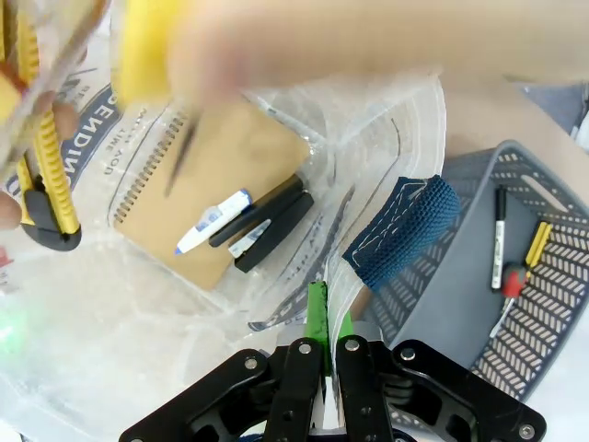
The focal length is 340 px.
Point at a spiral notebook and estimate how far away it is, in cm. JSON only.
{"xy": [242, 149], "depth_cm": 24.5}
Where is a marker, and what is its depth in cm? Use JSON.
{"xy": [500, 193], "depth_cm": 34.9}
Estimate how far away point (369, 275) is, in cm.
12.7
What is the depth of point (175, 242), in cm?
25.2
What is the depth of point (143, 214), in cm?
25.1
